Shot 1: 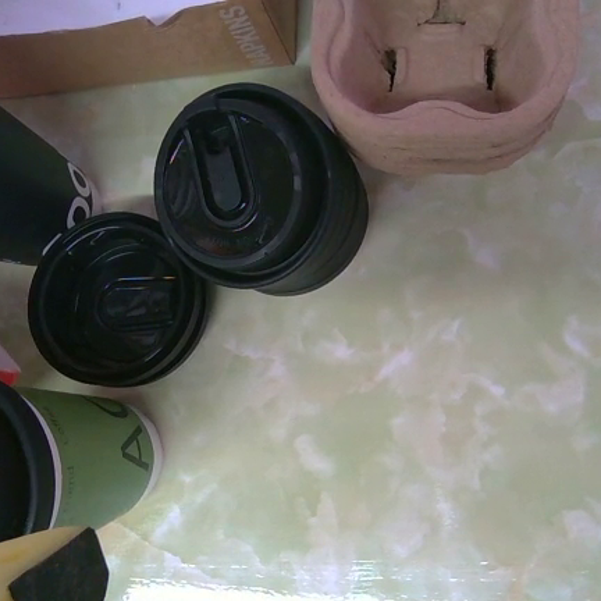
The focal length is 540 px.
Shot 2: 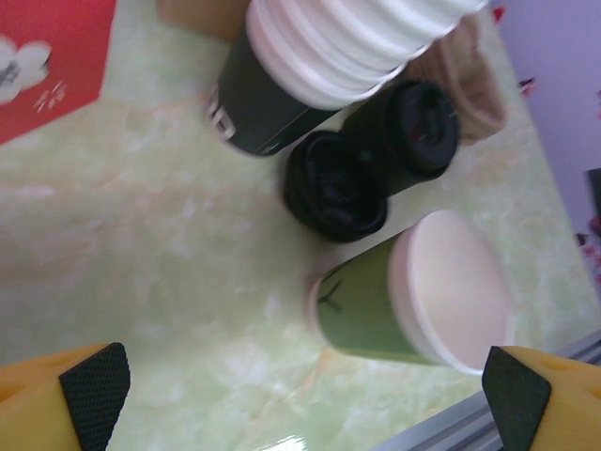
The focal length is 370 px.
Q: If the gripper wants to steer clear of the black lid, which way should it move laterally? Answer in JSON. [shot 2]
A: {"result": "left"}
